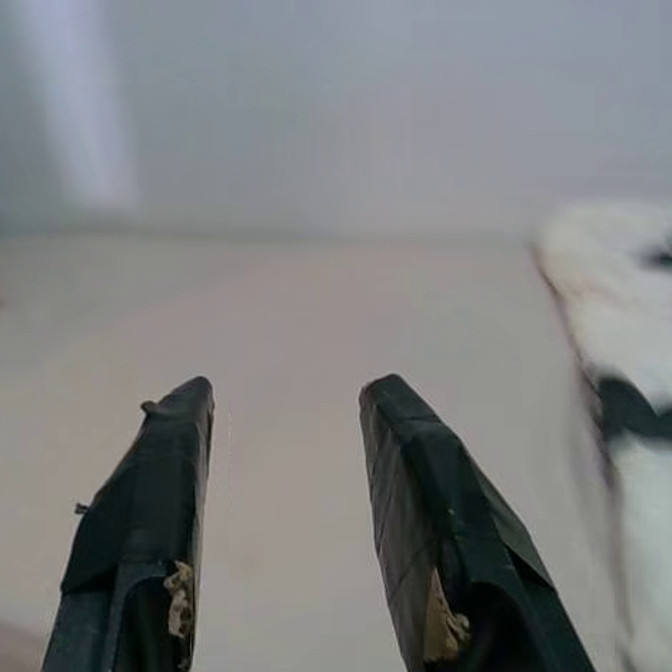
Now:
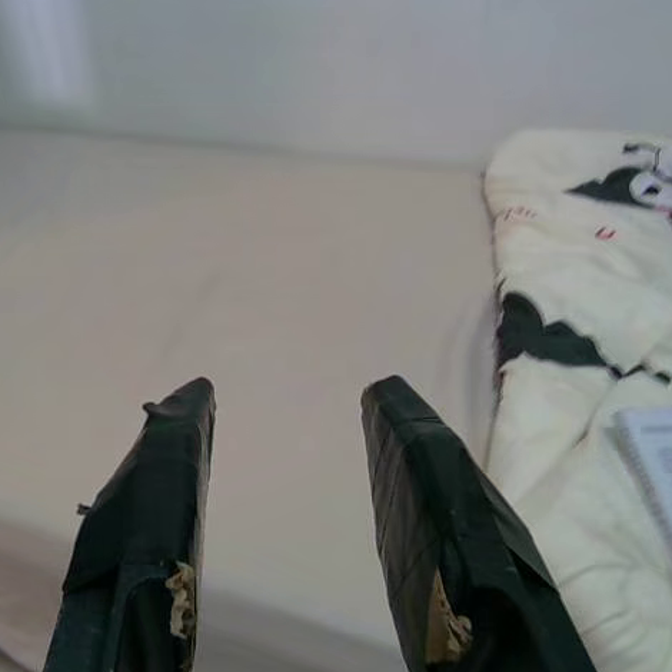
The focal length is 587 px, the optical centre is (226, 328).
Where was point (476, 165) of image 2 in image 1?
[527, 242]
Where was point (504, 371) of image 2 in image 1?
[617, 464]
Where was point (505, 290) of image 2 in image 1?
[596, 375]
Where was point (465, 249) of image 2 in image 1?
[535, 329]
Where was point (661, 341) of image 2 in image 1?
out of view
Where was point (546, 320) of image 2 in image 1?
[653, 403]
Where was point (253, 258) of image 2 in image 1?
[317, 349]
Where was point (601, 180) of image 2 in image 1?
[671, 254]
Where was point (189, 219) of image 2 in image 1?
[245, 313]
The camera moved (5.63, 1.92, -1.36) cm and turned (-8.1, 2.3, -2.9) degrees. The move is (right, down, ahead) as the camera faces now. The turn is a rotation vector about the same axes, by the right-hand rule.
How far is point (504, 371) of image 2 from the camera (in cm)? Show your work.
In image 1: (617, 464)
Lens distortion: small
Without the rotation = (617, 464) rotated by (8.1, -2.3, 2.9) degrees = (570, 394)
Parallax in x = 570 - 504 = 66 px
Pixels from centre = 570 - 226 = 344 px
Depth = (focal length * move right - pixels from centre * move ahead) / parallax = (587 * 5.63 - 344 * (-1.36)) / 66 = (3304.81 - (-467.84)) / 66 = 3772.65 / 66 = 57.2 cm
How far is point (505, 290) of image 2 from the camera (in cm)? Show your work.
In image 1: (596, 375)
Lens distortion: small
Without the rotation = (596, 375) rotated by (8.1, -2.3, 2.9) degrees = (562, 309)
Parallax in x = 562 - 505 = 57 px
Pixels from centre = 562 - 226 = 336 px
Depth = (focal length * move right - pixels from centre * move ahead) / parallax = (587 * 5.63 - 336 * (-1.36)) / 57 = (3304.81 - (-456.96)) / 57 = 3761.77 / 57 = 66.0 cm
